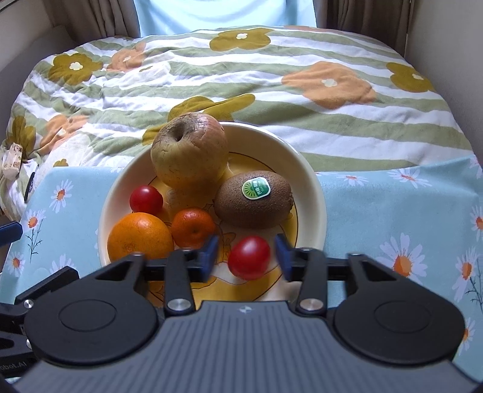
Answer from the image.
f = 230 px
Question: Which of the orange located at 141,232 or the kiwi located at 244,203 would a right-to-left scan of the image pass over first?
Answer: the kiwi

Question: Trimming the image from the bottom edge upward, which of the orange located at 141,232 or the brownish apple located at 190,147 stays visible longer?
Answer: the brownish apple

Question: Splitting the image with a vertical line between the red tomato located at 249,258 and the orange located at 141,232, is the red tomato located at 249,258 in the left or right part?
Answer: right

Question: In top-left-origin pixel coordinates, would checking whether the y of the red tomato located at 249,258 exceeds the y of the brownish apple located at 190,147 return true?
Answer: yes

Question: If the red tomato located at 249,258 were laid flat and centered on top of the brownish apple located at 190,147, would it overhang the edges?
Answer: no

